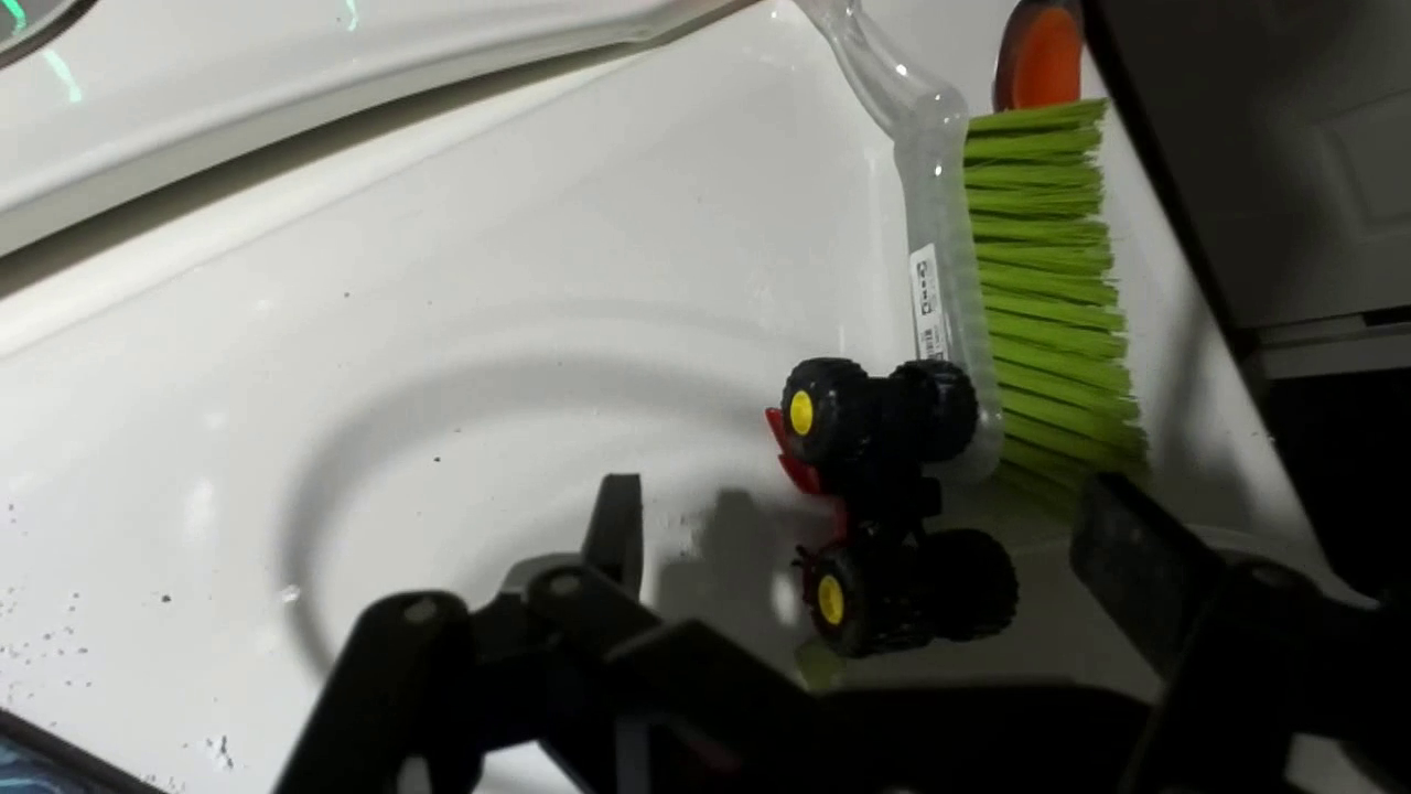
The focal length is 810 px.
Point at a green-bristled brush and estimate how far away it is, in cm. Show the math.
Location: (1052, 297)
Opposite edges: (985, 314), (1118, 299)
Size in pixels = sqrt((1118 - 985)^2 + (314 - 299)^2) = 134 px
Real size: about 4.2 cm
Distance = focal length * real size / size in pixels = 810 * 4.2 / 134 = 25.4 cm
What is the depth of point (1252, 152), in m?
1.20
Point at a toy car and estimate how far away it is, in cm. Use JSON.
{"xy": [887, 496], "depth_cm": 23.0}
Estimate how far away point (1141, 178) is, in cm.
33.3
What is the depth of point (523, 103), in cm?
23.7
